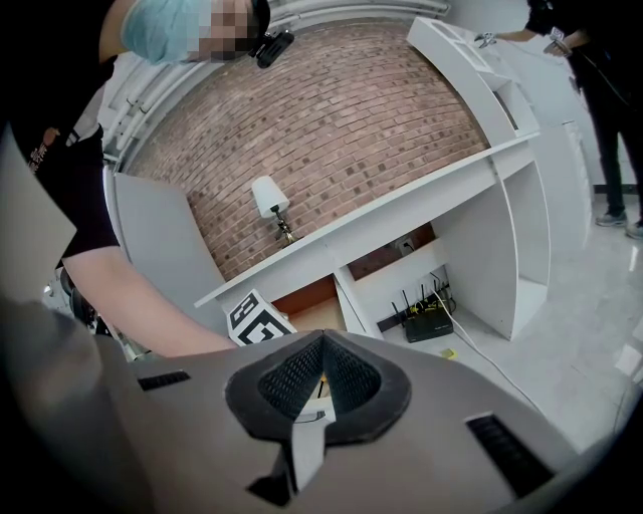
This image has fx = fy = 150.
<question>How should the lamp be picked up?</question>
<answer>Grip it gently by its stem or base rather than by the shade, and keep it upright.</answer>
<question>Is the distance from the camera to pixel (x=311, y=197) greater than the distance to pixel (x=434, y=204)? Reply YES or NO.</question>
<answer>YES</answer>
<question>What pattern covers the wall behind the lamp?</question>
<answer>A brick pattern</answer>
<question>Find the distance between the lamp @ (x=268, y=199) and the camera. No need to be exact. Use a full sentence.</question>
<answer>The camera is separated from the lamp @ (x=268, y=199) by 68 centimetres.</answer>
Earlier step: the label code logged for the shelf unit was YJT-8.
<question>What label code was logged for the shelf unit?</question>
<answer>The label code logged for the shelf unit was YJT-8.</answer>
<question>How far is the router @ (x=429, y=323) from where the picture was taken? No need to be exact. Use a full sentence.</question>
<answer>The distance from the camera to the router @ (x=429, y=323) is 69 centimetres.</answer>
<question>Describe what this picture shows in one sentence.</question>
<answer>A gripper is in front of a white shelving unit with a lamp and a black device with antennas, against a brick-patterned wall, with two people nearby.</answer>
